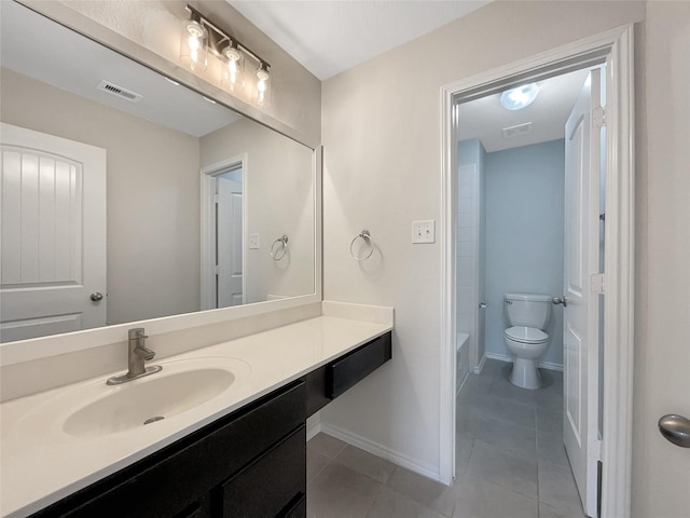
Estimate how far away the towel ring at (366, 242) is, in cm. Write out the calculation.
Edges: (362, 229), (362, 261)
Real span: about 19.1 cm
Span in pixels = 261 - 229 = 32 px
Focal length: about 280 px
Distance from the camera = focal length * real span / span in pixels = 280 * 19.1 / 32 = 167.1 cm
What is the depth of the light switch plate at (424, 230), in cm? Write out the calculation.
Edges: (423, 220), (423, 244)
Real span: about 12.7 cm
Span in pixels = 244 - 220 = 24 px
Distance from the camera = focal length * real span / span in pixels = 280 * 12.7 / 24 = 148.2 cm
